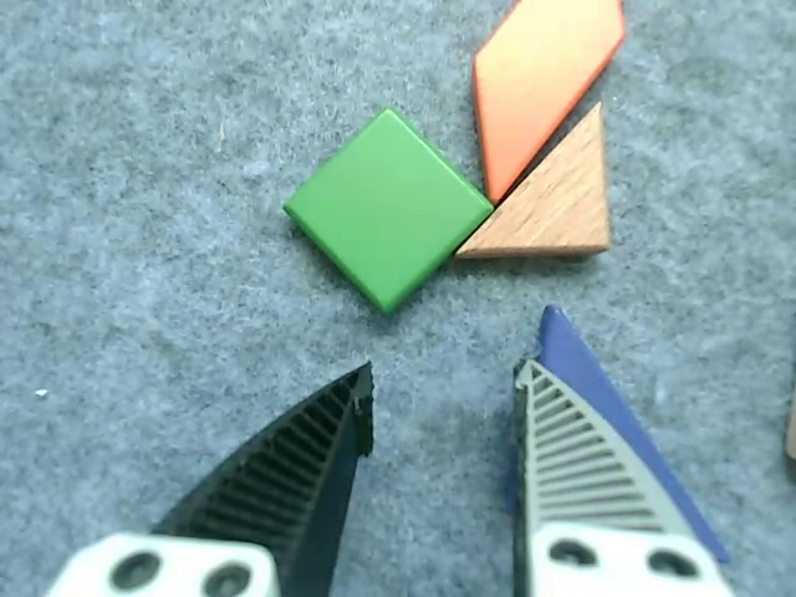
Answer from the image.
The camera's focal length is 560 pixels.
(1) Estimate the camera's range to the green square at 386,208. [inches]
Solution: 5.0in
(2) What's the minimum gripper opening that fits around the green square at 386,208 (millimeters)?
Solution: 34mm
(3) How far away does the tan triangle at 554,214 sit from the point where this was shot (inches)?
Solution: 5.0in
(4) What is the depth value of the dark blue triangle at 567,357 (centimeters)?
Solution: 12.4cm
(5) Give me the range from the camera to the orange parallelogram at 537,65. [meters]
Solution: 0.130m
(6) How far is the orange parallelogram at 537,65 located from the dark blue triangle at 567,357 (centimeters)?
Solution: 6.7cm
